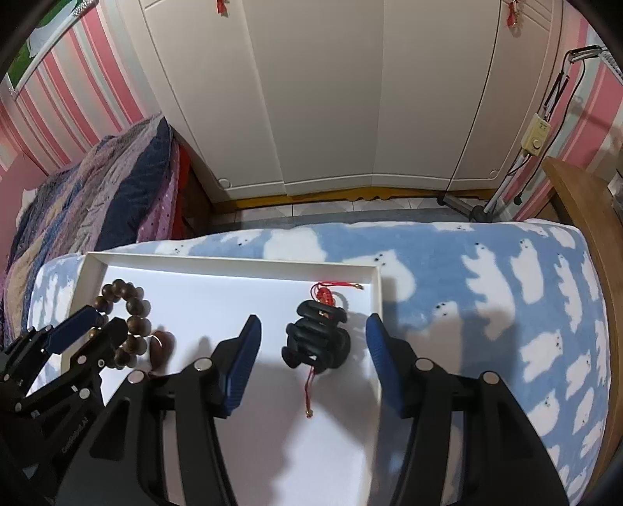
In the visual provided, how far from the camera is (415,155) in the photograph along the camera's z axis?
912mm

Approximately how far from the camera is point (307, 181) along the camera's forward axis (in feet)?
3.494

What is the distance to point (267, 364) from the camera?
0.566 feet

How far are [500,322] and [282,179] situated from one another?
1018 mm

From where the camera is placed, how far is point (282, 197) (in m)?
1.168

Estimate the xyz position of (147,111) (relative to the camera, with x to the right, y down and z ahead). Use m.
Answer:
(-1.114, -0.974, 1.117)

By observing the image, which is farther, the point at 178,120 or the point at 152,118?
the point at 152,118

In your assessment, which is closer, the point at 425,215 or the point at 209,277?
the point at 209,277

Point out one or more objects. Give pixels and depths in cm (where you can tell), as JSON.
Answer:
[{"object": "blue blanket", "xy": [487, 296], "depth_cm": 17.8}, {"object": "red cord", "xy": [325, 297]}]

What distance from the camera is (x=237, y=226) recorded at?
3.896 feet

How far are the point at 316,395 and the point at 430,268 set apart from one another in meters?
0.145

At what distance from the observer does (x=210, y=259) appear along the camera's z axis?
183 millimetres

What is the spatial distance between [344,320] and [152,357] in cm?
17.3

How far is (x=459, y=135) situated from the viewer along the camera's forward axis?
775 millimetres

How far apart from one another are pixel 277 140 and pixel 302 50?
1.255ft

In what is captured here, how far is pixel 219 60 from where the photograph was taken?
1.743 feet

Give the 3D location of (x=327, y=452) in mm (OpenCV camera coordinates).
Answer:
(12, 151, 137)

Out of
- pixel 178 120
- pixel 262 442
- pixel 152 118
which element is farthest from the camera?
pixel 152 118
